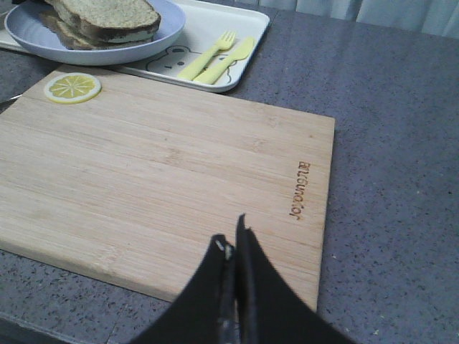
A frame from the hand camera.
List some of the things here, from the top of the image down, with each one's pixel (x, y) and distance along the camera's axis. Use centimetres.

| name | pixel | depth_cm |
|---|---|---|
| bread slice | [107, 21] | 42.7 |
| white tray | [205, 22] | 59.3 |
| light blue bowl | [24, 24] | 46.6 |
| bread slice | [72, 39] | 43.2 |
| yellow plastic fork | [226, 41] | 53.2 |
| yellow plastic knife | [211, 74] | 45.5 |
| lemon slice | [75, 87] | 39.1 |
| wooden cutting board | [129, 186] | 29.4 |

